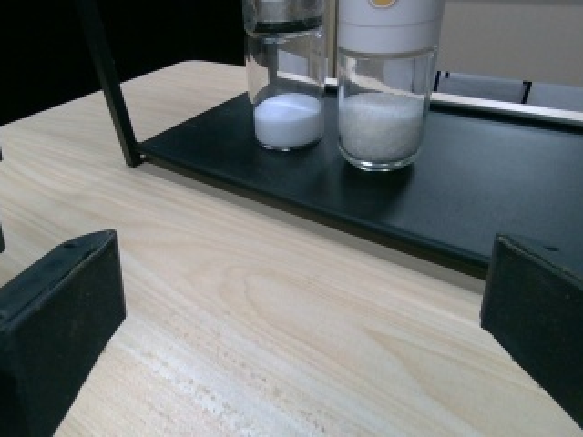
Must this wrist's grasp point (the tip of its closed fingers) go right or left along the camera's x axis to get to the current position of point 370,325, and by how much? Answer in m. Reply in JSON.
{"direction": "right", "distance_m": 0.036}

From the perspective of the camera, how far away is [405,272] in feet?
0.709

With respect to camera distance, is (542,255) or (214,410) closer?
(542,255)

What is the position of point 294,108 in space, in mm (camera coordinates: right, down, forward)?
(2, -81, 292)

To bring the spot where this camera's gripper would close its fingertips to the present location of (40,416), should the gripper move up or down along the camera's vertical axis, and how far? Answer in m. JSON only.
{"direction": "down", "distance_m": 0.020}

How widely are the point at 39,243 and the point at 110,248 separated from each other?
0.210 meters

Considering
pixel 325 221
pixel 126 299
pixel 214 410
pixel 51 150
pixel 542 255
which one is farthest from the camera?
pixel 51 150

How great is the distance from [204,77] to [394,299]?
42.8 centimetres

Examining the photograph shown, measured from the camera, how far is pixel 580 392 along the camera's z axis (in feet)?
0.243

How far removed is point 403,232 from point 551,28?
4.816 feet

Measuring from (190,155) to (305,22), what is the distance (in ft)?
0.420

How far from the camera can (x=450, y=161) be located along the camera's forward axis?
11.46 inches

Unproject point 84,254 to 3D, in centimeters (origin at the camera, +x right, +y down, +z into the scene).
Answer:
(-3.7, 0.6, 6.8)

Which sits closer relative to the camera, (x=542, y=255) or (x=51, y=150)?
(x=542, y=255)

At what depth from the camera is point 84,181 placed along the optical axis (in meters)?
0.305

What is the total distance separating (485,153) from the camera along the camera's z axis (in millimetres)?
298

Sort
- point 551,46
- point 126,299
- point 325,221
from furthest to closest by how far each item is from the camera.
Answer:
1. point 551,46
2. point 325,221
3. point 126,299

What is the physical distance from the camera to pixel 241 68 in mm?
554

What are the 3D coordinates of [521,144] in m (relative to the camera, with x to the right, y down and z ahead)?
(0.172, -0.055, 0.306)

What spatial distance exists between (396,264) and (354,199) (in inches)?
2.15

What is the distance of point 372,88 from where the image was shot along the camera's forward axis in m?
0.243

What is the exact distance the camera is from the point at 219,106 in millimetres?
392

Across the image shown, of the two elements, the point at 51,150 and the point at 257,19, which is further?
the point at 51,150

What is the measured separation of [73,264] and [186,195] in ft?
0.734

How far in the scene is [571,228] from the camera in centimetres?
22.6

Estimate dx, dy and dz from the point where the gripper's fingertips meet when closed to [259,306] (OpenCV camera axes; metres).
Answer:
(-0.017, 0.036, 0.085)

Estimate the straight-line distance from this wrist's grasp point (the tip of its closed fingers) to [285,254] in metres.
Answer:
0.118
